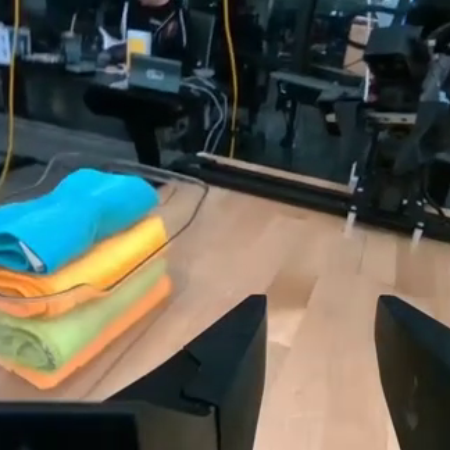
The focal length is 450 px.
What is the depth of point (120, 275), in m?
0.35
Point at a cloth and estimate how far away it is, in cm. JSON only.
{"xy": [46, 379], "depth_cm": 31.5}
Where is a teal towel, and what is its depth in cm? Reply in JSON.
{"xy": [31, 235], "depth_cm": 29.2}
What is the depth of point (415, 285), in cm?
55.3
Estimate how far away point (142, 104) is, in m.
2.35
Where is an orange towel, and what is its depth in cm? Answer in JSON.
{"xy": [54, 292], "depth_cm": 30.4}
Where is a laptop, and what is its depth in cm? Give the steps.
Position in the image: (154, 71)
Opposite edges: (128, 69), (181, 78)
Size in pixels = sqrt((181 - 128)**2 + (78 - 69)**2) = 54 px
Real size ~ 25.2 cm
Distance from the camera = focal length * real size / size in pixels = 450 * 25.2 / 54 = 210.0 cm
